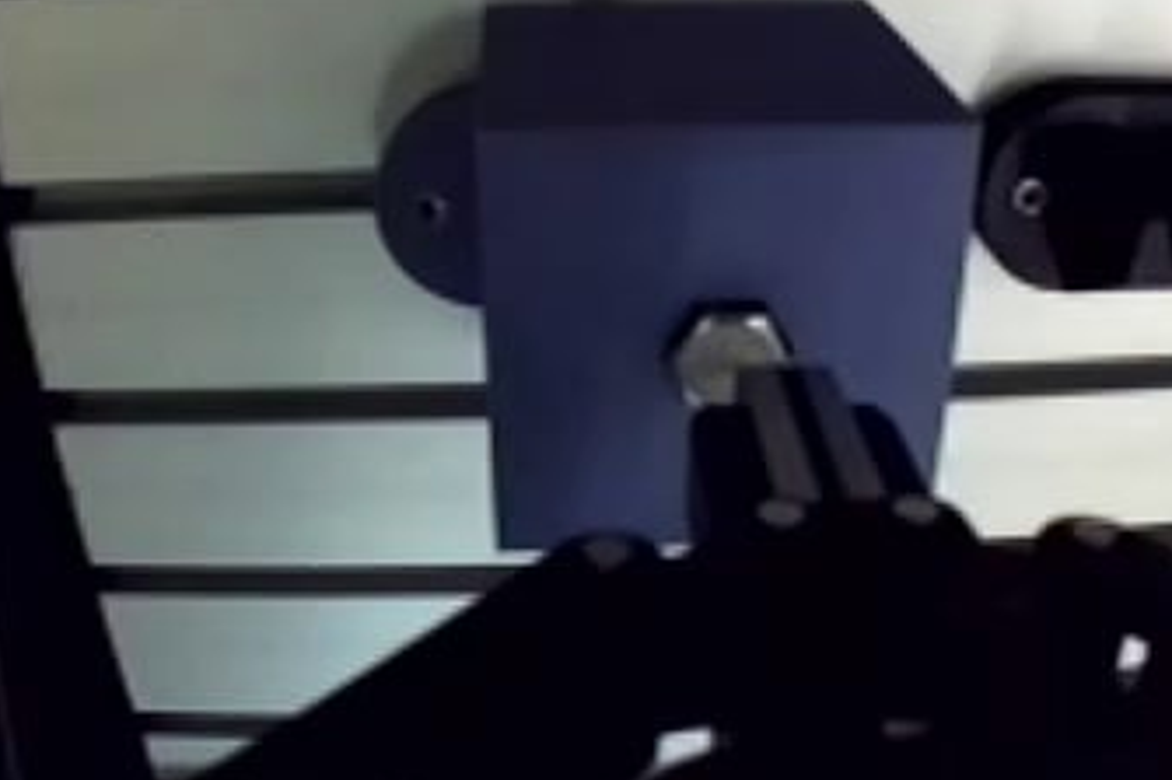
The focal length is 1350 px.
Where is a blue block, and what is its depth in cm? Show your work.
Position in the image: (725, 145)
Endpoints: (486, 278), (961, 270)
Size in the image = √((961 − 486)² + (278 − 270)²) = 475 px
Real size ≈ 7.3 cm
Depth = focal length × real size / size in the image = 1350 × 7.3 / 475 = 20.7 cm
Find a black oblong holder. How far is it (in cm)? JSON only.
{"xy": [1166, 180], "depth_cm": 24.2}
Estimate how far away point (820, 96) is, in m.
0.204
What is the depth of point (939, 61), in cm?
25.9
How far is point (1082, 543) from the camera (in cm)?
12.9
